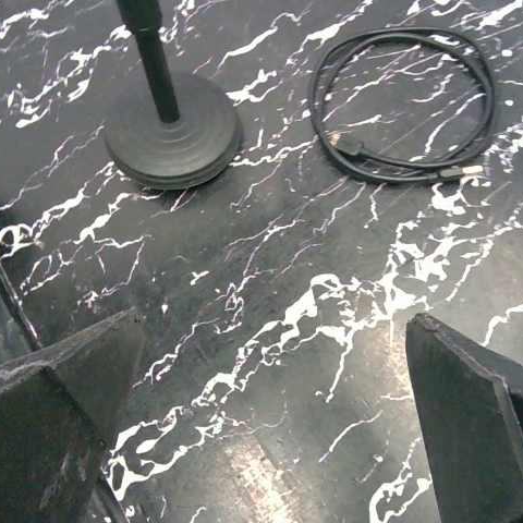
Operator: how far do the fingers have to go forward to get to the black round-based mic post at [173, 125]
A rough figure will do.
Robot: around 25 cm
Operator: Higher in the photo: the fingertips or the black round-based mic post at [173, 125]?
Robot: the black round-based mic post at [173, 125]
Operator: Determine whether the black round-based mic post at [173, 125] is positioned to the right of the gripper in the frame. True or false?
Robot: false
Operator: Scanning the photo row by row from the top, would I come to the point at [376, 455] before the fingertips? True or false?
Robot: false
